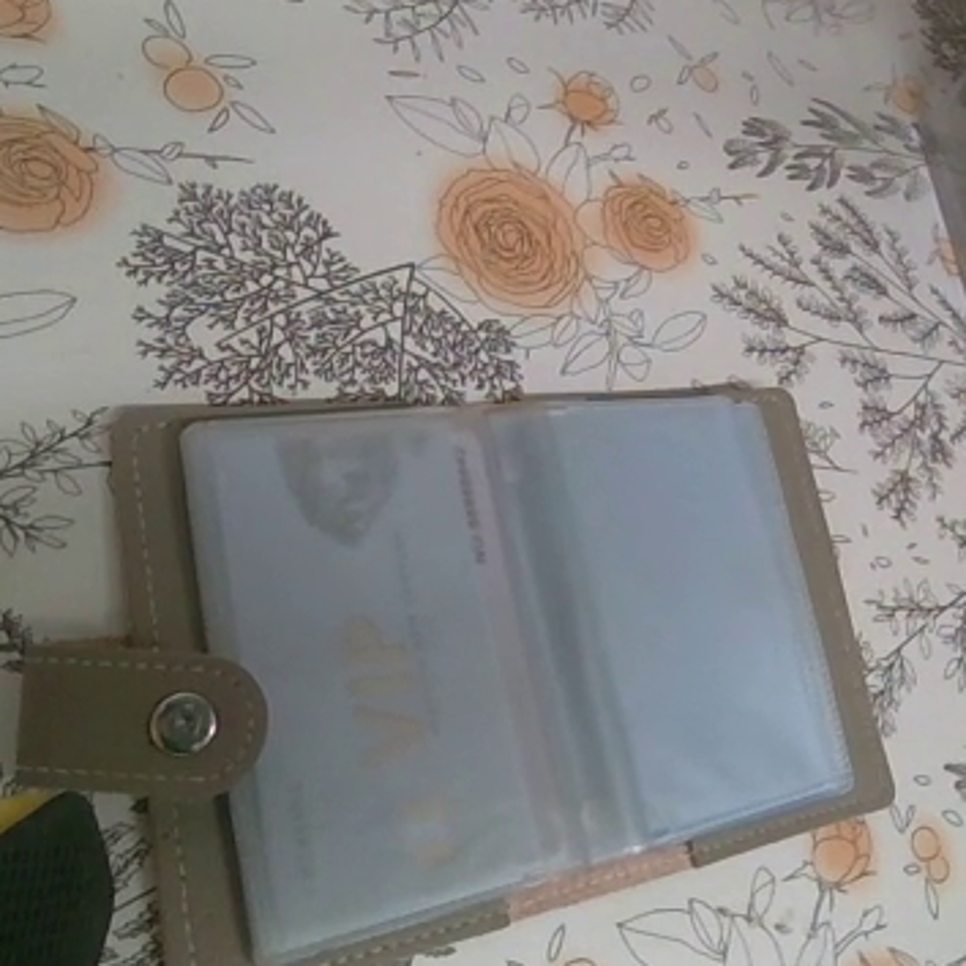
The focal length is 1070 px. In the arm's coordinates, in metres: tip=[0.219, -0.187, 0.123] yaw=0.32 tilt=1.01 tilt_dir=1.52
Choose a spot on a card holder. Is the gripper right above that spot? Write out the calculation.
Card holder: at (653, 751)
Spot straight below the gripper: (304, 905)
Gap right in the image ≈ 0.067 m
Gap up in the image ≈ 0.030 m
Image right, in the arm's axes = (cos(yaw), sin(yaw)) = (cos(0.32), sin(0.32)) = (0.949, 0.315)
Image up, in the arm's axes = (-sin(yaw), cos(yaw)) = (-0.315, 0.949)
Move = gap right × image right + gap up × image up = 0.067 × (0.949, 0.315) + 0.030 × (-0.315, 0.949) = (0.054, 0.050) m
Target = tip + move = (0.219, -0.187) + (0.054, 0.050) = (0.273, -0.137) m
Length of the move = √(0.054² + 0.050²) = 0.074 m
Lined up (within 0.02 m)? 0.074 ≥ 0.02, so no
